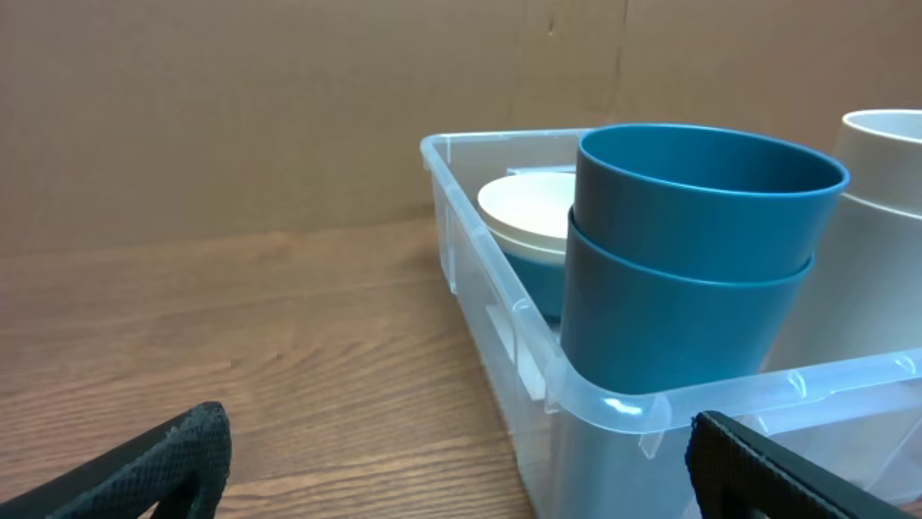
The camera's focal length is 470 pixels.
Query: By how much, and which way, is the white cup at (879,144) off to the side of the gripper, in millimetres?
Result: Close to 186 millimetres to the right.
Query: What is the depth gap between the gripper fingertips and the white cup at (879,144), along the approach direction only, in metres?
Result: 0.138 metres in the pointing direction.
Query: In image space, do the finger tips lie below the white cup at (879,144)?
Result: Yes.
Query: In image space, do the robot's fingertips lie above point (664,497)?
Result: Yes.
